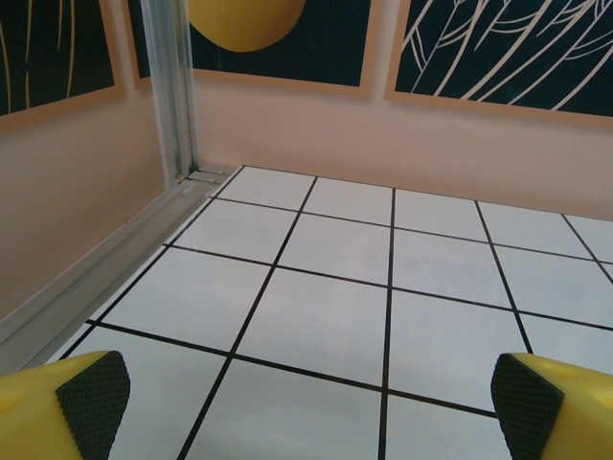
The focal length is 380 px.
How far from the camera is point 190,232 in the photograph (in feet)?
1.203

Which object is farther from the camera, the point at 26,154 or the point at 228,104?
the point at 228,104

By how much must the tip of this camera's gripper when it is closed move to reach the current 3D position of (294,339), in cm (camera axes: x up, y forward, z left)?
(-4.0, 16.8, 0.8)

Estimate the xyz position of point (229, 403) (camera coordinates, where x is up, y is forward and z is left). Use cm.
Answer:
(-9.9, 21.7, 4.3)

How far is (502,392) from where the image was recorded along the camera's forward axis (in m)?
0.090

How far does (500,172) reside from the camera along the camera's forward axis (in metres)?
0.460

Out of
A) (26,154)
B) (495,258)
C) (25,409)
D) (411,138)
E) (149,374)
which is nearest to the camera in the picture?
(25,409)

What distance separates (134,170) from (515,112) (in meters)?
0.444

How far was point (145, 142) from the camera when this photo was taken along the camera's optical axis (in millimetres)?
456

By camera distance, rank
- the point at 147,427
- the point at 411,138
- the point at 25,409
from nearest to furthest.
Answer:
1. the point at 25,409
2. the point at 147,427
3. the point at 411,138

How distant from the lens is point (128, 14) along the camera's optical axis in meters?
0.396

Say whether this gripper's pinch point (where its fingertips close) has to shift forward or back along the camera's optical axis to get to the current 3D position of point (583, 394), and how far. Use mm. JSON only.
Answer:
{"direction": "back", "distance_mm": 25}

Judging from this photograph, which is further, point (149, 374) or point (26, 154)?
point (26, 154)

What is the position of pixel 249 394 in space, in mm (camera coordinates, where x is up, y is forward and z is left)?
(-96, 223, 33)

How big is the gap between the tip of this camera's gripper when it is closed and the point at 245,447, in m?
0.133

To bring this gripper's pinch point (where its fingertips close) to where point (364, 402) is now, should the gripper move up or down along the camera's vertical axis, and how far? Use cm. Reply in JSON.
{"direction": "down", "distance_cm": 6.7}

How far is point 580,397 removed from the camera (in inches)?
2.69

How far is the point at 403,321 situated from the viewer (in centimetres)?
28.2

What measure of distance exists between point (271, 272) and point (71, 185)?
0.698 ft

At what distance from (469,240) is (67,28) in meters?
0.424

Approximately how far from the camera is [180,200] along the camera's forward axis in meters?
0.433

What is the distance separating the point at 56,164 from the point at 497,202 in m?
0.490

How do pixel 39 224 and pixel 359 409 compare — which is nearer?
pixel 359 409

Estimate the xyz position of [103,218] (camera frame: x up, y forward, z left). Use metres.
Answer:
(0.015, 0.405, 0.216)

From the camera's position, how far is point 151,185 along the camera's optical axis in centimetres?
48.0

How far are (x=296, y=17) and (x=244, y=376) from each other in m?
0.383

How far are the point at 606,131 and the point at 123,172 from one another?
1.773 feet
